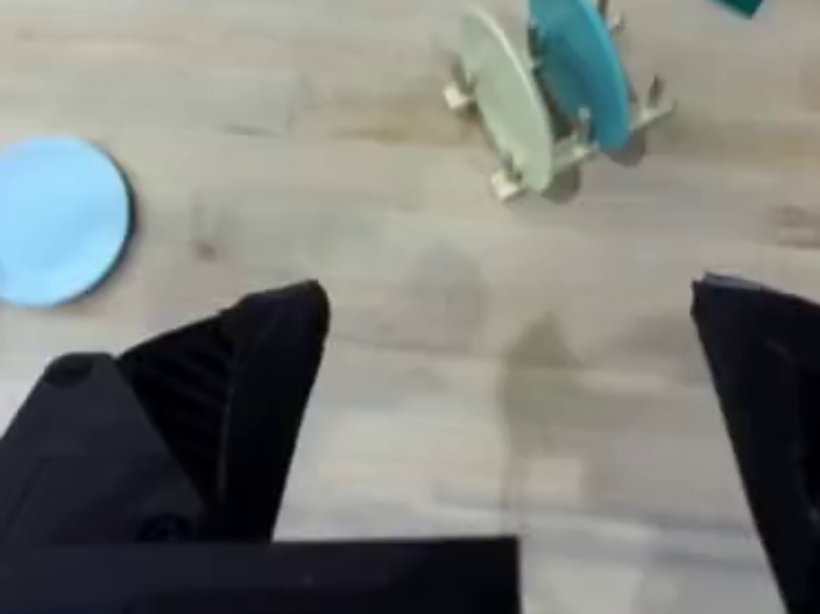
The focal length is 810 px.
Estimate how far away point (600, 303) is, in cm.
51.0
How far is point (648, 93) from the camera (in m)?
0.51
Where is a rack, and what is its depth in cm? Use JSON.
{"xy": [540, 162], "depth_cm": 45.5}
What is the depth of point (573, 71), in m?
0.47
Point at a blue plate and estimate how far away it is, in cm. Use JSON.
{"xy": [45, 219], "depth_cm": 53.7}
